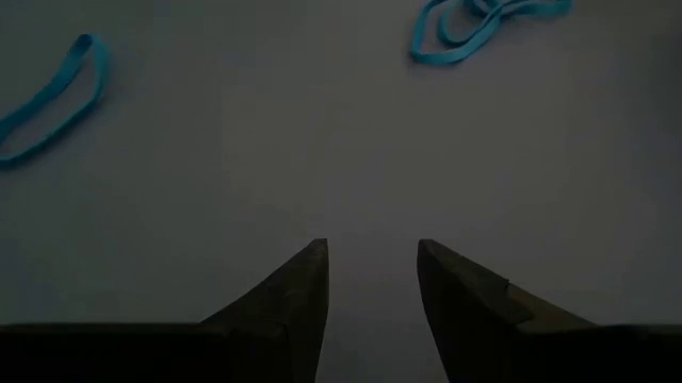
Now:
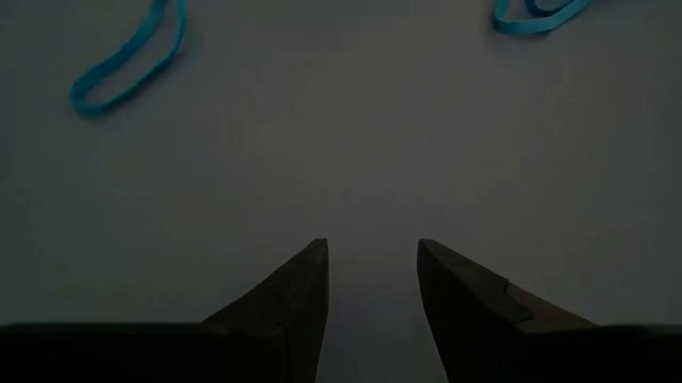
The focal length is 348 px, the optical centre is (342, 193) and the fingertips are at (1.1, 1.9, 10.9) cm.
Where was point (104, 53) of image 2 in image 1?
[14, 104]
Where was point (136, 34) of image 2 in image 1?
[51, 82]
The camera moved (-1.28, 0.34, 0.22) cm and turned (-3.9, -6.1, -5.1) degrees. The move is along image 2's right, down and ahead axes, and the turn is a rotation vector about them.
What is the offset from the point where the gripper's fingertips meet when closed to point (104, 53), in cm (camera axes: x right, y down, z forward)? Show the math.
In image 1: (14, 104)
Lens distortion: small
Without the rotation = (14, 104) rotated by (3.9, 6.1, 5.1) degrees = (81, 62)
Parallax in x = 81 - 104 = -23 px
Pixels from centre = 81 - 342 = -261 px
Depth = (focal length * move right - pixels from centre * move ahead) / parallax = (348 * (-1.28) - (-261) * 0.22) / (-23) = (-445.44 - (-57.42)) / (-23) = -388.02 / (-23) = 16.9 cm
Right of the camera ≈ -11.7 cm
Down from the camera ≈ -6.9 cm
Offset = (right, down, depth) - fingertips = (-11.7, -6.9, 16.9) - (1.1, 1.9, 10.9) = (-12.8, -8.8, 6.0) cm
Would the fingertips close on that exact spot? no
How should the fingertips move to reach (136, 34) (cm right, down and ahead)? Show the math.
In image 1: (51, 82)
Lens distortion: small, but the point shifts too little to triangulate reliably
Depth by eye ≈ 17.2 cm
Right of the camera ≈ -10.3 cm
Down from the camera ≈ -8.0 cm
Offset = (right, down, depth) - fingertips = (-10.3, -8.0, 17.2) - (1.1, 1.9, 10.9) = (-11.4, -9.9, 6.3) cm
Would the fingertips close on that exact spot? no
